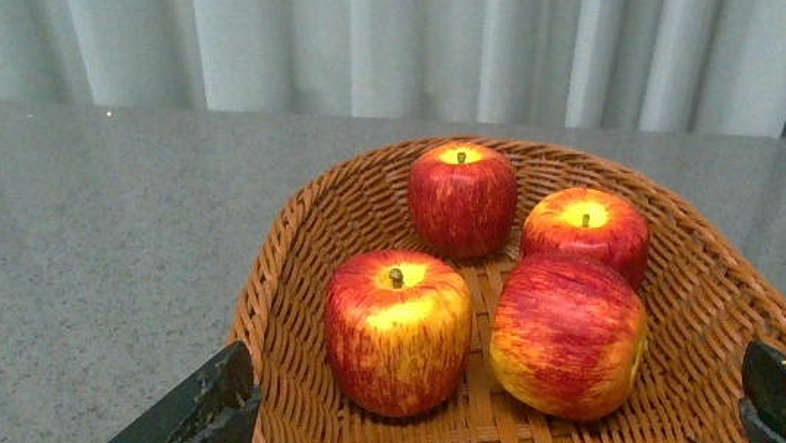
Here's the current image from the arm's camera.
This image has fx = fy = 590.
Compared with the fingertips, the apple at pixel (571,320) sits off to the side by 4.6 cm to the right.
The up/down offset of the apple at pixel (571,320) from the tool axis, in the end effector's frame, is 8.2 cm down.
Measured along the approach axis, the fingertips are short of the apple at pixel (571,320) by 10.9 cm.
